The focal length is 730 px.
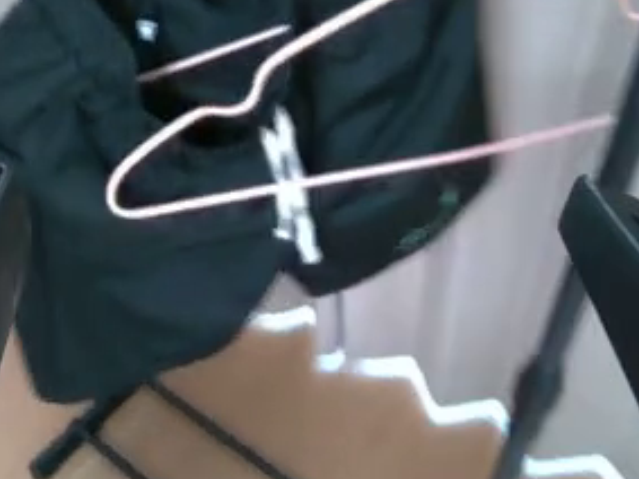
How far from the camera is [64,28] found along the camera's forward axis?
563 mm

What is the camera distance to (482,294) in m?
1.30

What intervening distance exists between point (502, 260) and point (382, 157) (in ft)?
1.84

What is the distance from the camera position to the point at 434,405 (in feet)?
5.02

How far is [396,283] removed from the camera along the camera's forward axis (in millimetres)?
1402

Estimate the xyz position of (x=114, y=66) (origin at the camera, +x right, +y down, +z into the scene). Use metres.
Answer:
(-0.165, -0.139, 0.569)

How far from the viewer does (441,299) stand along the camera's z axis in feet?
4.47

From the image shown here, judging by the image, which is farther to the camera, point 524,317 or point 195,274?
point 524,317

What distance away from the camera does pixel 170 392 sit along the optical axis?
4.954 feet

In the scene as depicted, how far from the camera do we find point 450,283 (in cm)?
131.8

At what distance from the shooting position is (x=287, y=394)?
153.8cm

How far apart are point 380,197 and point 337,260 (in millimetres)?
95

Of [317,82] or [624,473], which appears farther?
[624,473]

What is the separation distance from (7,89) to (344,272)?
40.5 centimetres

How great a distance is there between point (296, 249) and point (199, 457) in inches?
32.27

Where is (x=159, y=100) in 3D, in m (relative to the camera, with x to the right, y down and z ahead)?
(-0.144, -0.124, 0.639)

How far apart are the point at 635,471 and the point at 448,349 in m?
0.40

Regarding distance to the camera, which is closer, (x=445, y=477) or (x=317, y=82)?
(x=317, y=82)

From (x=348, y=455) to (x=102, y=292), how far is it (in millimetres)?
828

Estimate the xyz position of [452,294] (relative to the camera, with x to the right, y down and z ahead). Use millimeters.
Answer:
(235, 100, 1333)

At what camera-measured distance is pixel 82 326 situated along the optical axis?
0.79m
